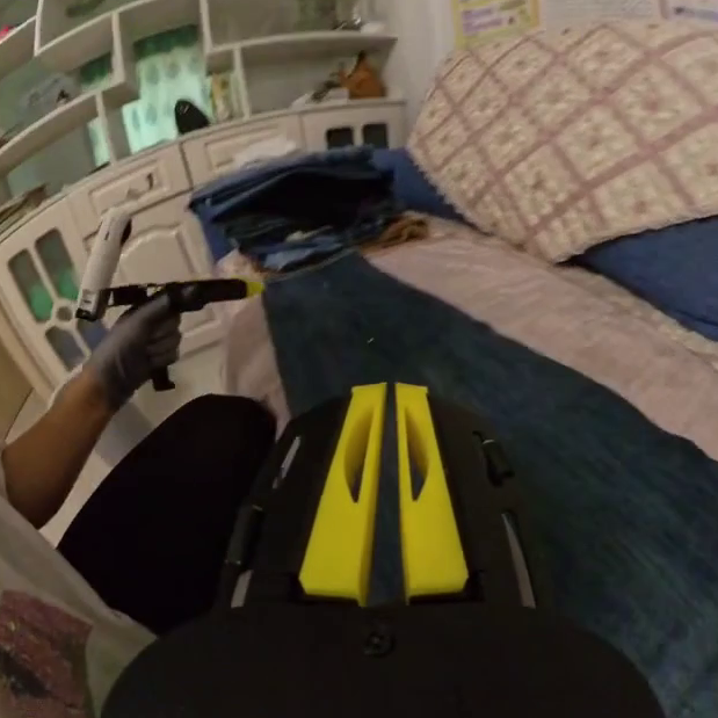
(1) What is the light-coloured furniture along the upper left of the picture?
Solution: White cabinets with shelves
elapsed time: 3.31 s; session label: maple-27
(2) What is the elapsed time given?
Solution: 3.31 s
(3) Tell me the distance from the viewpoint to the jeans located at column 559, row 477. I need it in inches.
Solution: 11.3in
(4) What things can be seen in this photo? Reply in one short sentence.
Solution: A bed with dark blue denim and a pile of folded clothes, a patterned quilted cover, white cabinets with shelves, and a person's gloved hand holding a gripper.
(5) Let me know the depth of the point at column 352, row 124. I need it in inches.
Solution: 62.6in
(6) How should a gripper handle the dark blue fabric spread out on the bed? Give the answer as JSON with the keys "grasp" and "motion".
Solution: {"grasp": "pinch an edge of the fabric firmly between the jaws", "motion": "lift slowly and fold it over without dragging the bedding along"}
